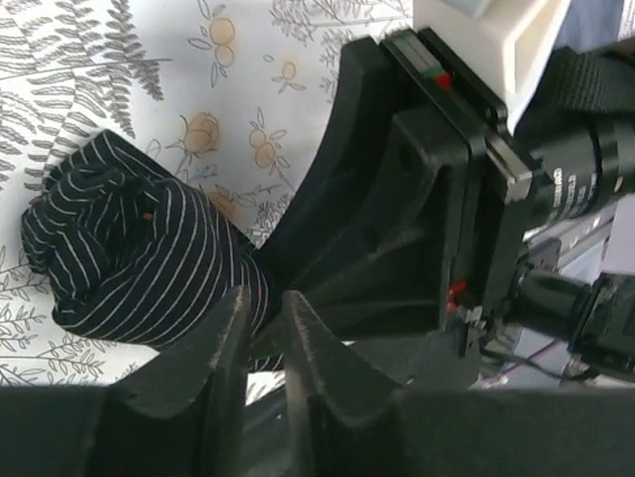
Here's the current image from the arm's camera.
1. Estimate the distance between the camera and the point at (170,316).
The camera is separated from the point at (170,316) by 17.1 centimetres.
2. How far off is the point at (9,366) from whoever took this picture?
Looking through the camera, the point at (9,366) is about 18.2 centimetres away.
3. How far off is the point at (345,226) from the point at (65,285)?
The segment joining the point at (65,285) and the point at (345,226) has a length of 9.9 centimetres.
